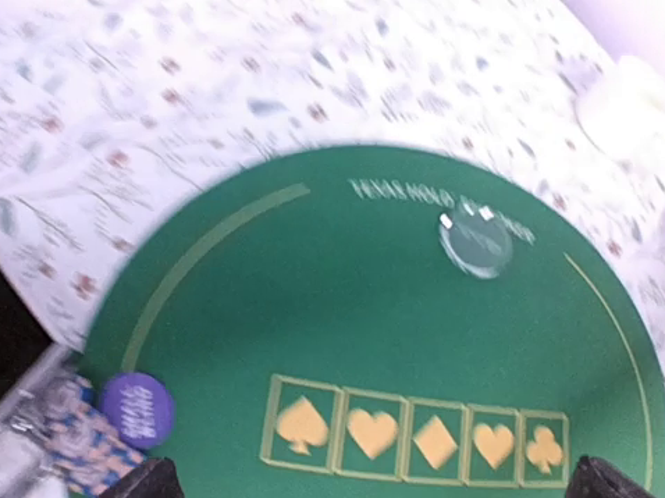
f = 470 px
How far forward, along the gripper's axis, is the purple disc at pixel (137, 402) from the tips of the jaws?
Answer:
Approximately 12 cm.
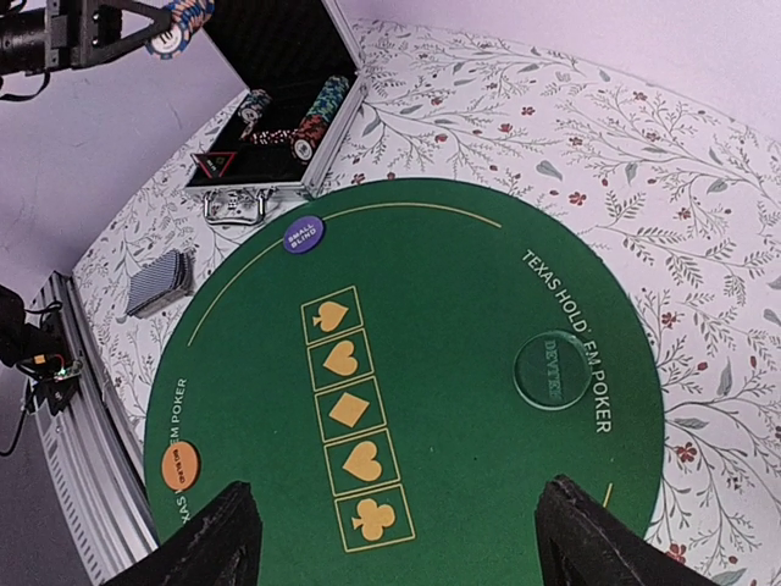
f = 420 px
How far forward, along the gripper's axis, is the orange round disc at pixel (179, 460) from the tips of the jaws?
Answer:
Approximately 18 cm.
